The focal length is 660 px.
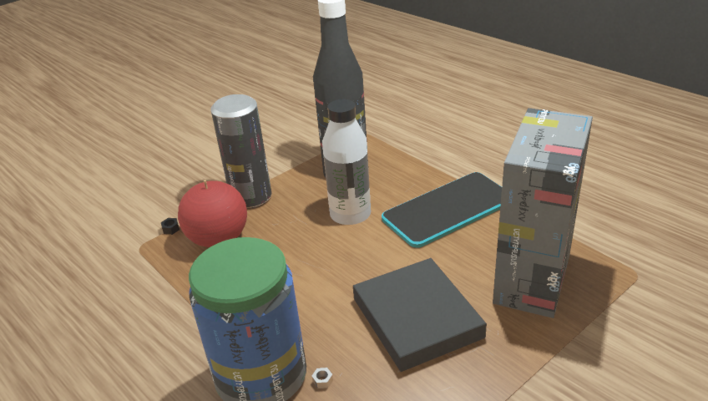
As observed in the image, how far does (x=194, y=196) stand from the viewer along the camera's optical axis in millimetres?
726

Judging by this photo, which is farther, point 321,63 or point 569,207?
point 321,63

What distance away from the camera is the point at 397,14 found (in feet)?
4.340

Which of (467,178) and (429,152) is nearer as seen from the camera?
(467,178)

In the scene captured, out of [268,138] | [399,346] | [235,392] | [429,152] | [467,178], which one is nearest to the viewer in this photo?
[235,392]

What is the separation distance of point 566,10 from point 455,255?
55.7 cm

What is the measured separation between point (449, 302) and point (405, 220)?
152 millimetres

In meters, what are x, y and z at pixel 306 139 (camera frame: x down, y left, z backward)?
(-0.088, 0.068, -0.950)

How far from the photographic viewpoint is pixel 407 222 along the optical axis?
2.503 feet

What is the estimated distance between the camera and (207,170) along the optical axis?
2.952 feet

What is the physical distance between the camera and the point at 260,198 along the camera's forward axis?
812mm

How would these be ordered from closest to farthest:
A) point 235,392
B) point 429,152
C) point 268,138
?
1. point 235,392
2. point 429,152
3. point 268,138

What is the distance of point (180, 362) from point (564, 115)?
0.430m

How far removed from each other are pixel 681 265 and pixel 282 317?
432 millimetres

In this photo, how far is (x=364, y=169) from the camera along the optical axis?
0.747 metres

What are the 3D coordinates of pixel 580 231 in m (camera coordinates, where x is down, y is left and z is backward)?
(0.035, -0.255, -0.744)

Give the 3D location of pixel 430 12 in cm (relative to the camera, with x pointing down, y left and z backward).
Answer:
(-36.4, -14.8, -128.0)

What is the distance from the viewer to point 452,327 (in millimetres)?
612

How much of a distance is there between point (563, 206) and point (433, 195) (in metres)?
0.253

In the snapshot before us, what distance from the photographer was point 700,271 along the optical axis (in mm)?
681

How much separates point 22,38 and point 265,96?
62.2 centimetres

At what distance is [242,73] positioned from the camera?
3.750 feet
